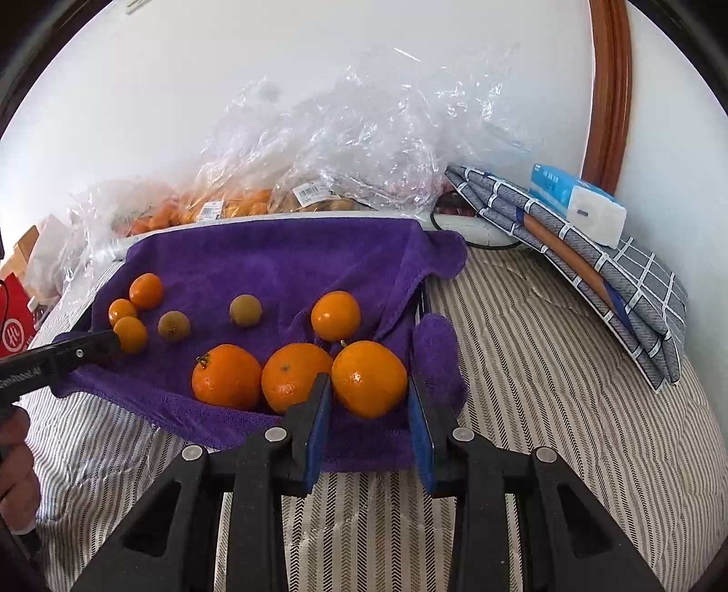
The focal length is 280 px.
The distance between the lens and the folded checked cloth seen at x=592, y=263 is 17.5 cm.
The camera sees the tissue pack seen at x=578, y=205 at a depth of 22.9 cm.
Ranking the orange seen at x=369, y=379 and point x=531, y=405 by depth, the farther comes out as point x=531, y=405.
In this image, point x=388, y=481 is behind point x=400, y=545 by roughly 2.6 cm.
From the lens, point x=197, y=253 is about 27.3 cm away.
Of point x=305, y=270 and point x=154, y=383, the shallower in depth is point x=154, y=383.
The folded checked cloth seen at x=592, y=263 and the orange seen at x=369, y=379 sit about 20.7 cm from each other.
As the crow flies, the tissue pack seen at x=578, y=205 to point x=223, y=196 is 45.8 cm.
